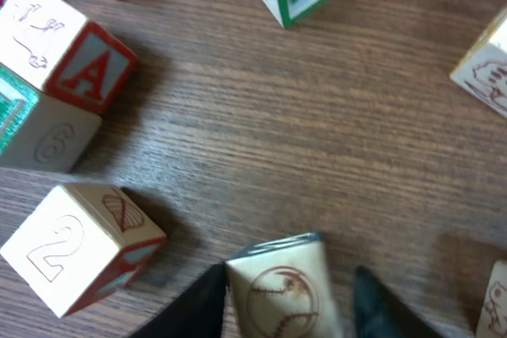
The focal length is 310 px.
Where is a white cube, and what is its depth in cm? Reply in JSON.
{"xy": [87, 239], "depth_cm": 9.4}
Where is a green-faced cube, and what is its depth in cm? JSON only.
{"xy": [43, 130], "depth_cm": 10.7}
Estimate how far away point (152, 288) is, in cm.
12.0
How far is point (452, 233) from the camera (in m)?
0.11
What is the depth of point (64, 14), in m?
0.10
